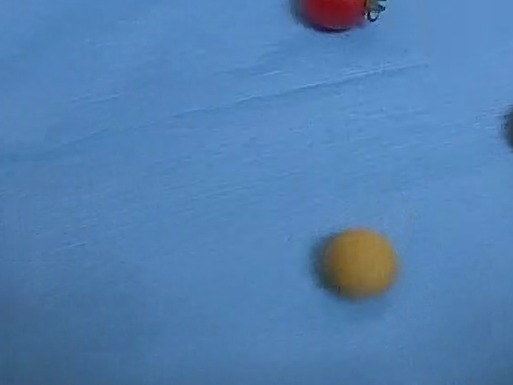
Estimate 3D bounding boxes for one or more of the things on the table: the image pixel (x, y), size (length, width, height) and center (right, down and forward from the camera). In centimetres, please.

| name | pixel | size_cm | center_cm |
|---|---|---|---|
| yellow-green round fruit | [359, 263] | [2.6, 2.2, 1.5] | [3.8, 2.8, 24.6] |

